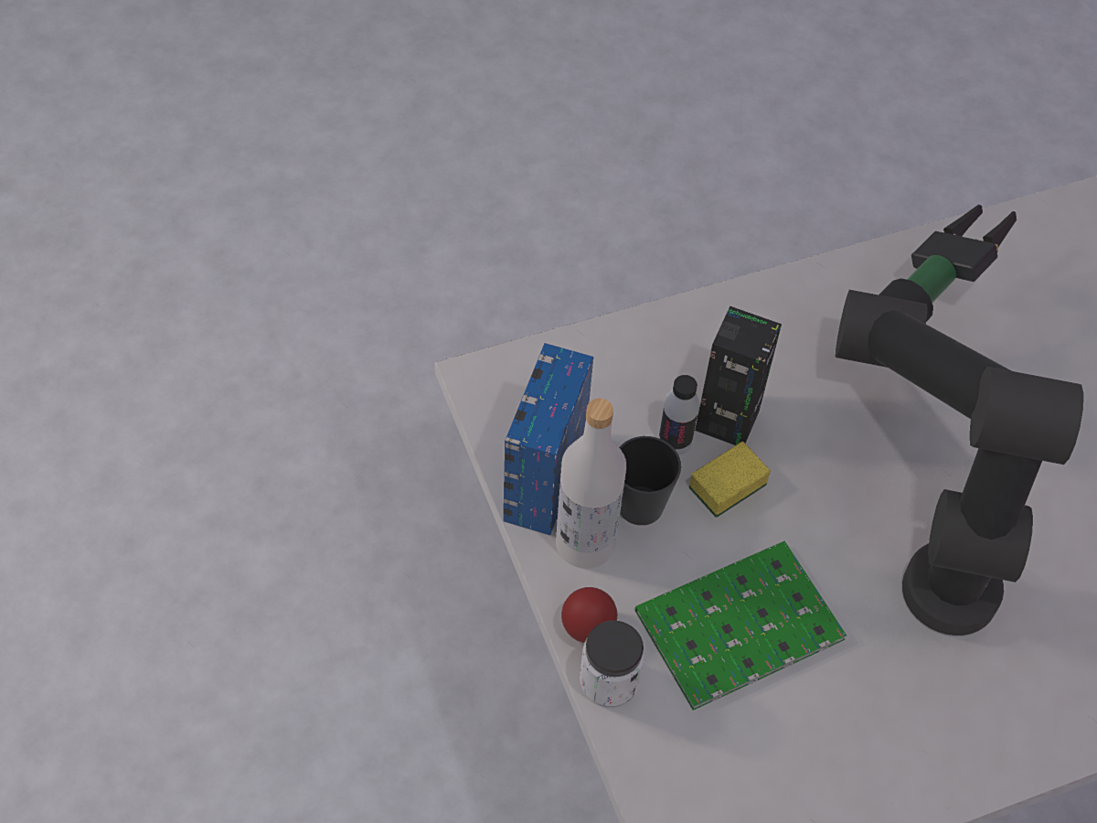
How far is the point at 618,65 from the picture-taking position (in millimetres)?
3361

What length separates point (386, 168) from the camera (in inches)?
124.96

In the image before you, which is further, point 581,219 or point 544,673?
point 581,219

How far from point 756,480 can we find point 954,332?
1.343ft

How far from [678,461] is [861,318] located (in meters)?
0.302

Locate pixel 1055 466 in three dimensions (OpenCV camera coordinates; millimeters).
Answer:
(673, 73, 2106)

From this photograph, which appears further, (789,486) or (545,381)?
(789,486)

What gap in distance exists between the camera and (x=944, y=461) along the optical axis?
2105 millimetres

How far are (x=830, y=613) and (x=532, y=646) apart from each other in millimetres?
753

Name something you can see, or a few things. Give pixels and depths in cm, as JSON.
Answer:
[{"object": "box", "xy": [545, 436], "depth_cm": 187.6}, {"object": "book", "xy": [739, 625], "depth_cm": 194.6}]

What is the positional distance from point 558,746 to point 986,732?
2.650ft

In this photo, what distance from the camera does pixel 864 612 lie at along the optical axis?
1975 mm

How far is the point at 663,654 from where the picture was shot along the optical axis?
1.929 m

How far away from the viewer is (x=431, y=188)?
10.329 ft

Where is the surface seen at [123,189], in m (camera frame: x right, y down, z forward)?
(-0.835, -0.436, 3.119)

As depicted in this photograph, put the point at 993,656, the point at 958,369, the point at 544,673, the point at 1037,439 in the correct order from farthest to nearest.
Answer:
the point at 544,673 → the point at 993,656 → the point at 958,369 → the point at 1037,439

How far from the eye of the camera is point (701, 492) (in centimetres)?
204.1

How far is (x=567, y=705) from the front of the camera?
8.340ft
